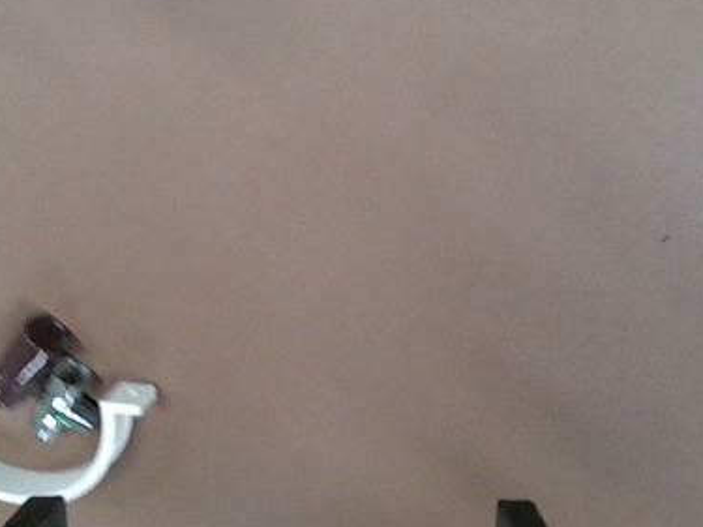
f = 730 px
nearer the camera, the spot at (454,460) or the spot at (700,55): the spot at (700,55)
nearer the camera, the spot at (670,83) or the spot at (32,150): the spot at (670,83)
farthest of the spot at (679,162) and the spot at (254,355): the spot at (254,355)
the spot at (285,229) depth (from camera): 395 mm
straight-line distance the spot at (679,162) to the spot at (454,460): 210 mm
